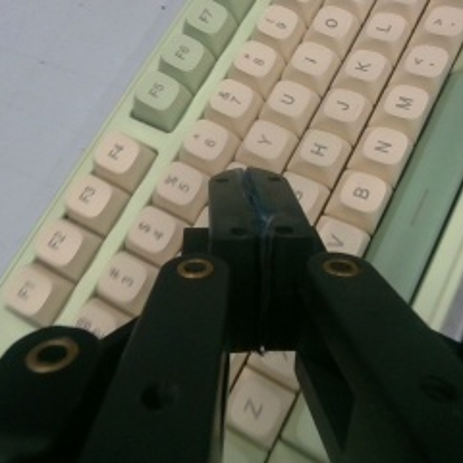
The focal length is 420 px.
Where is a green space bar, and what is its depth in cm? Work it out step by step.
Position in the image: (404, 240)
Edges: (407, 168), (456, 190)
Size in the image = sqrt((456 - 407)^2 + (190 - 168)^2) = 54 px
Real size ≈ 1.7 cm
Distance from the camera = focal length * real size / size in the image = 420 * 1.7 / 54 = 13.2 cm
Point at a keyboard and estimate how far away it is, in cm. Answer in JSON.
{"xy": [365, 97], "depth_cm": 15.1}
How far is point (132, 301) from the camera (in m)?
0.136
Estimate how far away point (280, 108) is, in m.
0.152
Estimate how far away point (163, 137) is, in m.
0.161
